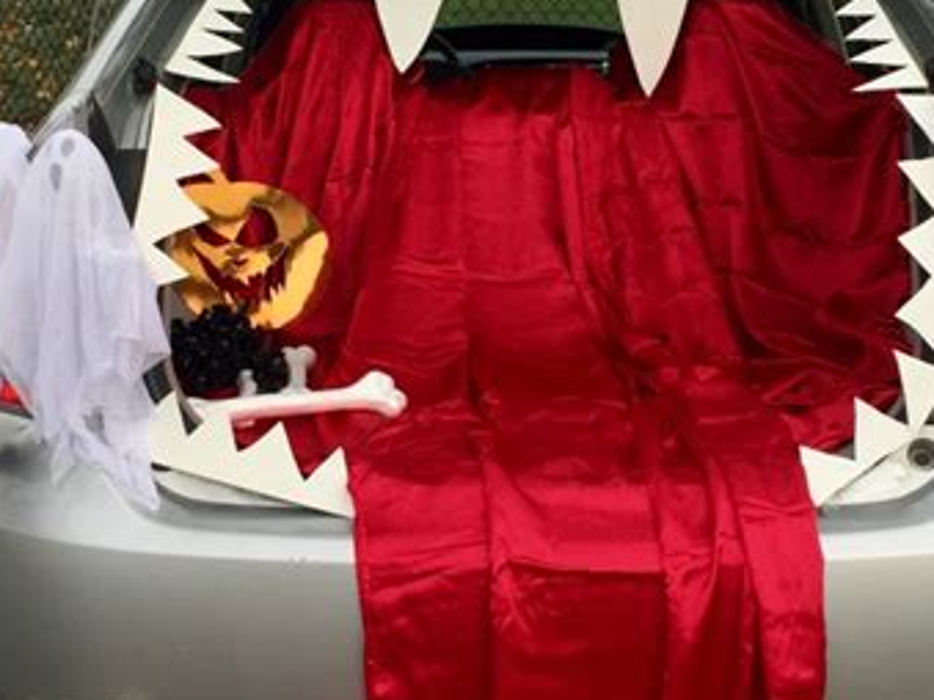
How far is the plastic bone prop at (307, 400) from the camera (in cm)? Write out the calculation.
Opposite edges: (185, 405), (403, 392)
True size ≈ 34.4 cm
Size in the image = √((403 - 185)² + (405 - 392)²) = 218 px
Focal length ≈ 1610 px
Distance = focal length × true size / size in the image = 1610 × 34.4 / 218 = 254.1 cm
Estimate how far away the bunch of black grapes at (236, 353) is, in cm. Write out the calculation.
Opposite edges: (170, 354), (284, 354)
True size ≈ 18.9 cm
Size in the image = 284 - 170 = 114 px
Distance = focal length × true size / size in the image = 1610 × 18.9 / 114 = 266.9 cm
